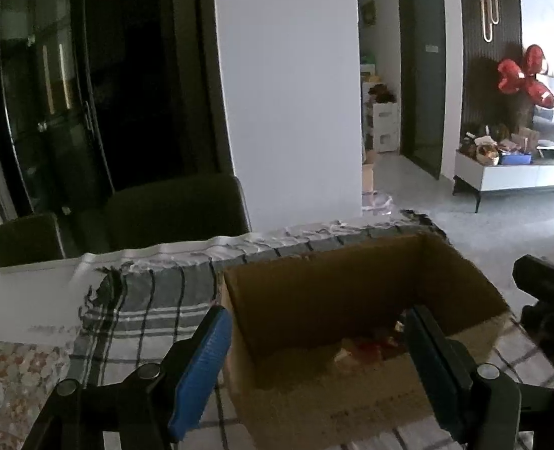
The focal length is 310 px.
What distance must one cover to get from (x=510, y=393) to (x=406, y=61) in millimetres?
3557

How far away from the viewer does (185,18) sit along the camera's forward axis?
114.5 cm

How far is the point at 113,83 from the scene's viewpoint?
4.147 feet

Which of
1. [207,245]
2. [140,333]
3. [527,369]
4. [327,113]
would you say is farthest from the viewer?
[327,113]

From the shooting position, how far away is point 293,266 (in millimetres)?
304

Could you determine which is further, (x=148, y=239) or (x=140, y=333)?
(x=148, y=239)

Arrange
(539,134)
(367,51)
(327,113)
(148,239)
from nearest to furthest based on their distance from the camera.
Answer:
1. (148,239)
2. (327,113)
3. (539,134)
4. (367,51)

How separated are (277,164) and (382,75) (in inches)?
112.89

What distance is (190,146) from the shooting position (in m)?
1.462

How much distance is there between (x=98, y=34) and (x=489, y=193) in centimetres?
268.0

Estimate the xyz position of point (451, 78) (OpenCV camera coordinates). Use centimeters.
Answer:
(138.2, -121.6, 202.8)

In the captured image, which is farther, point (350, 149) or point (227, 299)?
point (350, 149)

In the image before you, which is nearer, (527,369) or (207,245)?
(527,369)

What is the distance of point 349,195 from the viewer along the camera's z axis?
148.4cm

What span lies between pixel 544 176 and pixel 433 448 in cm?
268.2

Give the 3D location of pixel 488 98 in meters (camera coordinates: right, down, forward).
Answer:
(1.657, -1.050, 1.913)

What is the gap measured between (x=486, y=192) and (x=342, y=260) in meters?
2.180

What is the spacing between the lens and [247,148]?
1.332 meters

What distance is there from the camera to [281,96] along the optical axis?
1235 millimetres

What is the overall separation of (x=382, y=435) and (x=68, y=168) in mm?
1790

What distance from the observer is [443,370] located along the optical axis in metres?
0.075

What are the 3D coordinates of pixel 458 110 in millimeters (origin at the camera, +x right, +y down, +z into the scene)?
(1419, -936, 2048)

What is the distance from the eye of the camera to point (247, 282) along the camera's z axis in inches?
12.04
